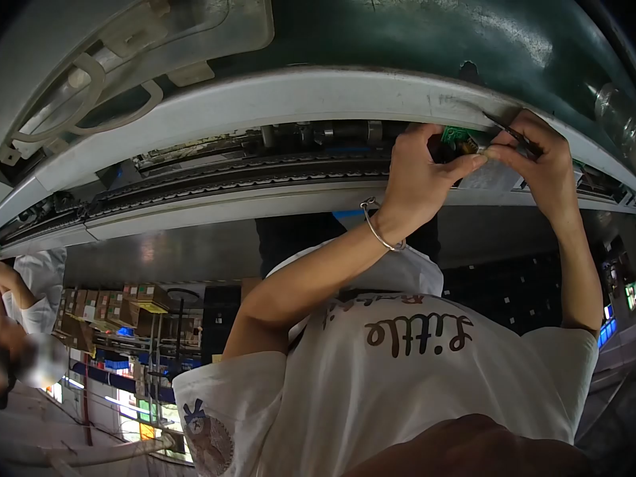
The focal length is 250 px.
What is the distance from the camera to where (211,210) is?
275 mm

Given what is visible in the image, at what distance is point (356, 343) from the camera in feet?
0.640

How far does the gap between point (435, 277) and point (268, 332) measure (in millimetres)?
319

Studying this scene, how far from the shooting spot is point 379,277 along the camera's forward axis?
378mm

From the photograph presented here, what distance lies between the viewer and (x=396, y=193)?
0.631ft

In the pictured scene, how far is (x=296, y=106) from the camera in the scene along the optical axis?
0.160 metres

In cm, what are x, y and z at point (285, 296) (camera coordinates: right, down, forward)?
(-3.3, 5.9, 24.3)

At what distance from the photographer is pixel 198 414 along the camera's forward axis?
154 mm

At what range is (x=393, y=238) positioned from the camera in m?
0.198

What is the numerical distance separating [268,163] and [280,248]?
0.748 feet

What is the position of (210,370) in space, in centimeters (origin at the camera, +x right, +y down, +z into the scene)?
(-9.7, 11.8, 18.1)

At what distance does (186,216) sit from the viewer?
10.62 inches

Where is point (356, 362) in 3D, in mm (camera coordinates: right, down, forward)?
(32, 101, 180)

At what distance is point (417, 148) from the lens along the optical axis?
0.185 m

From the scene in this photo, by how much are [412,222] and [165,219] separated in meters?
0.283
